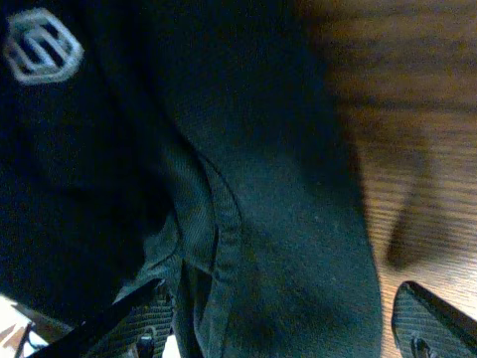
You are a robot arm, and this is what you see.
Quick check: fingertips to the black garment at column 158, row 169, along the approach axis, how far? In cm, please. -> Looks like 2.3 cm.
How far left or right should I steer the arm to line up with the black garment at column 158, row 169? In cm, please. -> Best guess: 4.0 cm left.
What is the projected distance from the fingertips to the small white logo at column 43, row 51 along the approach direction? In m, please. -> 0.011 m.
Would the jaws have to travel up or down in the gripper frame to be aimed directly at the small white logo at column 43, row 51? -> Move up.
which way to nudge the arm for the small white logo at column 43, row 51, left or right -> Left.
